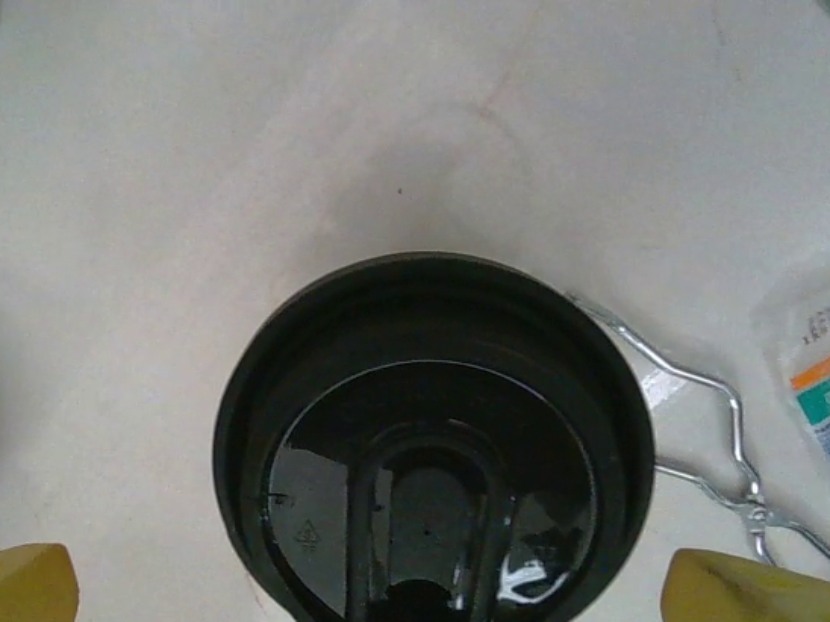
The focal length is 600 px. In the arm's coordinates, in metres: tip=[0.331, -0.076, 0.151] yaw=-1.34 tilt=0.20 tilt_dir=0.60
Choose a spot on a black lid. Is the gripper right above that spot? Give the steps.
Black lid: at (433, 447)
Going straight down, the gripper lands at: (376, 525)
Gap right in the image: about 0.010 m
Gap up in the image: about 0.016 m
Image right, in the arm's axes = (cos(yaw), sin(yaw)) = (cos(-1.34), sin(-1.34)) = (0.229, -0.973)
Image up, in the arm's axes = (-sin(yaw), cos(yaw)) = (0.973, 0.229)
Move = gap right * image right + gap up * image up = 0.010 * (0.229, -0.973) + 0.016 * (0.973, 0.229) = (0.018, -0.006) m
New position = tip + move = (0.331, -0.076) + (0.018, -0.006) = (0.349, -0.082) m
Length of the move = sqrt(0.018^2 + (-0.006)^2) = 0.019 m
Lined up (within 0.02 m)? 0.019 < 0.02, so yes
